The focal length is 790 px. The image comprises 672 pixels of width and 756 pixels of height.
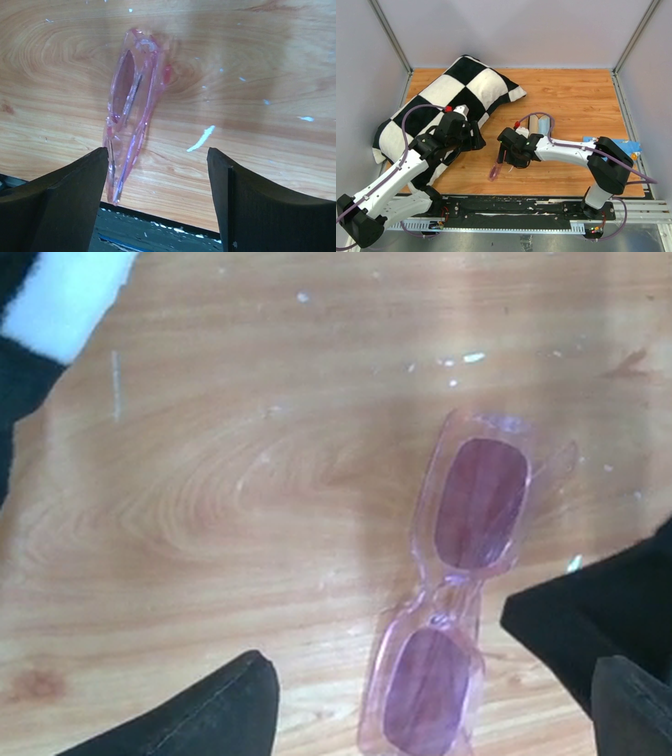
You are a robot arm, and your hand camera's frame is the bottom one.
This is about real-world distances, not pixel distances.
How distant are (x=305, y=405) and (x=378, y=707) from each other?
4.80 inches

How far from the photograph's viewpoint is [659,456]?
0.342 m

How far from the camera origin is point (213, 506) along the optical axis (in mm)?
289

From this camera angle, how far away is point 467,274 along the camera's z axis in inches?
12.10

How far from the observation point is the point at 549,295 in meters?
0.318

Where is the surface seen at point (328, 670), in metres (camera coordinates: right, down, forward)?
(-0.002, 0.065, 0.307)

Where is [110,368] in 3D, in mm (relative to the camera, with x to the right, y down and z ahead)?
(-73, -44, 274)

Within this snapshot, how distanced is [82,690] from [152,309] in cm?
13.2

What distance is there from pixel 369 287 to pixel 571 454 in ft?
0.359

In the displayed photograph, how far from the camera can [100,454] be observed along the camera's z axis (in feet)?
0.905

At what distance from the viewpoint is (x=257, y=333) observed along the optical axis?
0.287m

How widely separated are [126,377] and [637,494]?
216mm

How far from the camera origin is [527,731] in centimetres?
33.7

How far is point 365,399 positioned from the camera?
11.82 inches

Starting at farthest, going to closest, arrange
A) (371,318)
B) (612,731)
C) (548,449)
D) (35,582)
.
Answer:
(548,449)
(371,318)
(35,582)
(612,731)

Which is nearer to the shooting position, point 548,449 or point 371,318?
point 371,318

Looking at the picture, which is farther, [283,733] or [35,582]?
[283,733]

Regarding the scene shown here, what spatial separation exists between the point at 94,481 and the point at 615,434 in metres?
0.211

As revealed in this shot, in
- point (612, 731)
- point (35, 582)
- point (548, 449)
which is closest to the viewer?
point (612, 731)

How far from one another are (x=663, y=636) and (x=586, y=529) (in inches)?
4.90

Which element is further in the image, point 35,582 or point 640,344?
point 640,344

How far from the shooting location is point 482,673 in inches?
12.87

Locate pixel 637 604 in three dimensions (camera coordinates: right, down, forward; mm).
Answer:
(89, 29, 222)
